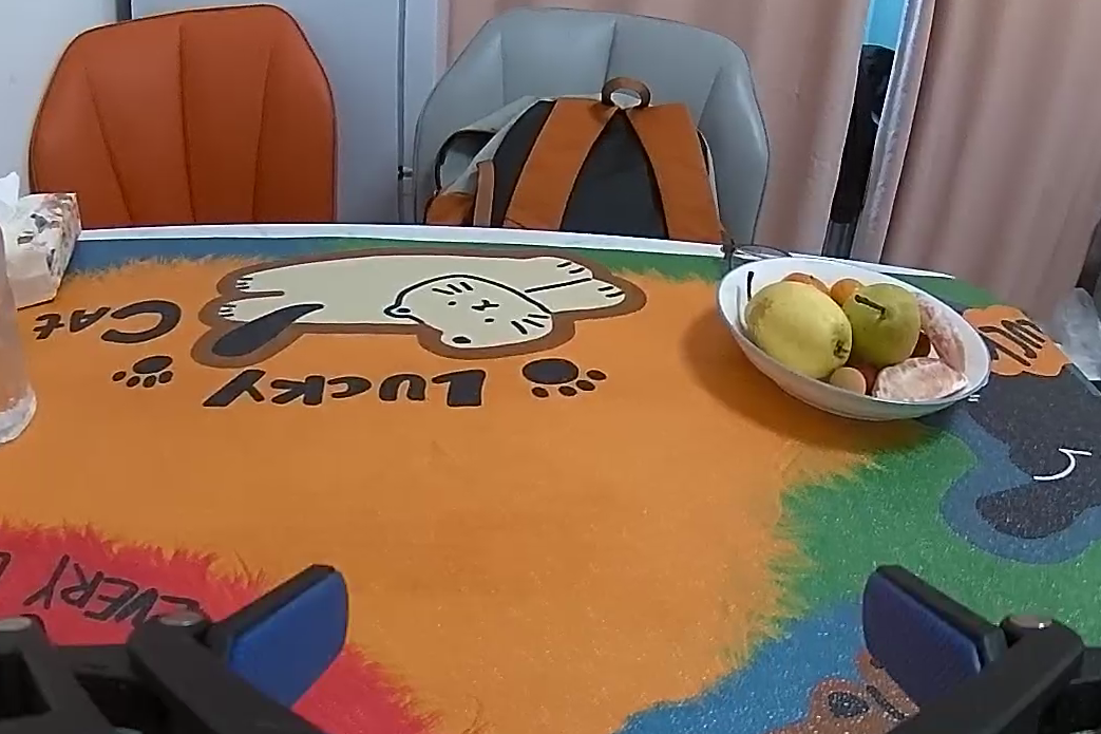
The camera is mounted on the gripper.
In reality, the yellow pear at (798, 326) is 7.4 cm wide.
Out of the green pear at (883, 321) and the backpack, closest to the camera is the green pear.
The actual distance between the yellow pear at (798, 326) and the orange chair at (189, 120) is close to 99.4 cm.
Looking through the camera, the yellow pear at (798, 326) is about 49.7 cm away.
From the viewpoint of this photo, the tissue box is 51.8 cm away.
